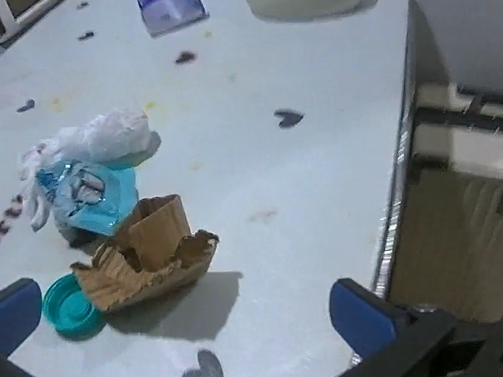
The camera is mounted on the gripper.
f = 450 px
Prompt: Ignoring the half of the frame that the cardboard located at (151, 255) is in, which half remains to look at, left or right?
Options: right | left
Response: right

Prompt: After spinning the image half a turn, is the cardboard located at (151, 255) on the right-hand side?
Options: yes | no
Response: yes

